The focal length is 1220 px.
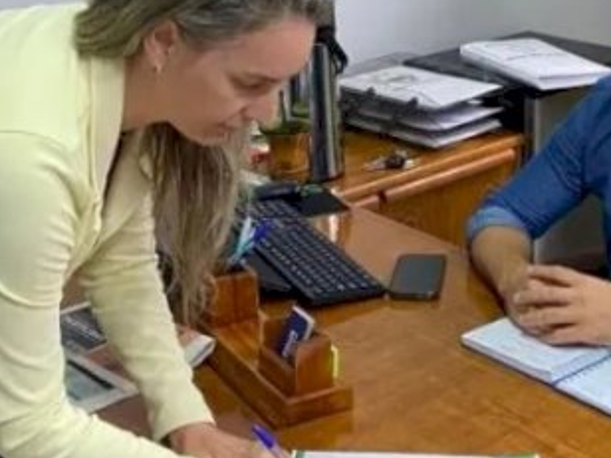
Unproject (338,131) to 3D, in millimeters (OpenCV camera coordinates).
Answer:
(62, -181, 2261)

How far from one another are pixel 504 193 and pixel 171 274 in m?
0.64

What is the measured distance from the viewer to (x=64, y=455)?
1.15 metres

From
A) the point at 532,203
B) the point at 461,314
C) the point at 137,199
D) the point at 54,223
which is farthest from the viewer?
the point at 532,203

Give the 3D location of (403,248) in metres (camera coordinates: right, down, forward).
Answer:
(0.15, 0.03, 1.84)

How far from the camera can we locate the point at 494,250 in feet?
5.82

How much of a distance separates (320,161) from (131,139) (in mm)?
991

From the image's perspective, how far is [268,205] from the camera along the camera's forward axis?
1.95 meters

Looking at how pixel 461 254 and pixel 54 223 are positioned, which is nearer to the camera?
pixel 54 223

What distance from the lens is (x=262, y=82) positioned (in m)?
1.16

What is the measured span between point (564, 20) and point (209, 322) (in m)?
1.92

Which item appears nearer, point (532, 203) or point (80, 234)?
point (80, 234)

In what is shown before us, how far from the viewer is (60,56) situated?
44.7 inches

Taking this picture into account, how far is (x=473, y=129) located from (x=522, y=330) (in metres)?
0.99

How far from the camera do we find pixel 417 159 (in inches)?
93.5

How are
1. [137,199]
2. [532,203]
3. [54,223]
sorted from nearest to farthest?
1. [54,223]
2. [137,199]
3. [532,203]

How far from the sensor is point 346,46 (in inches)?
108

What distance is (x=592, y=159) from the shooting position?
192 cm

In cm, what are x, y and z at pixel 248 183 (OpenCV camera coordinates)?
(-8, -7, 176)

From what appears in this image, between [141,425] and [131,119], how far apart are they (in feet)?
1.30

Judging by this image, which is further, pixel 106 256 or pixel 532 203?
pixel 532 203

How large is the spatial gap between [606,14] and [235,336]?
6.87ft

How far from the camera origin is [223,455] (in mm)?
1292
